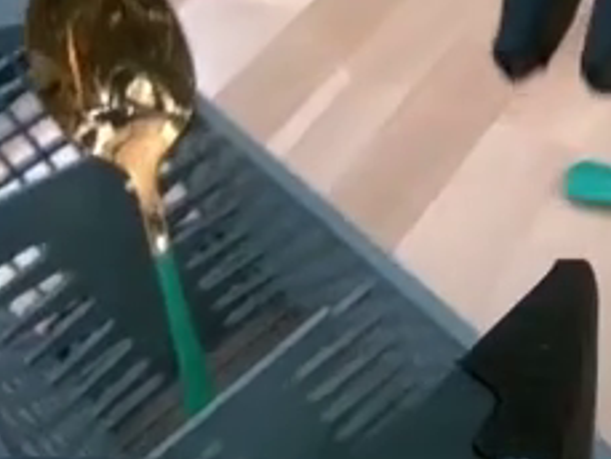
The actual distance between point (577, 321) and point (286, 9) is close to 17.4 in.
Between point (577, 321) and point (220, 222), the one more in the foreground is point (577, 321).
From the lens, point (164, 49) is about 10.6 in away.
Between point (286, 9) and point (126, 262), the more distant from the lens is point (286, 9).
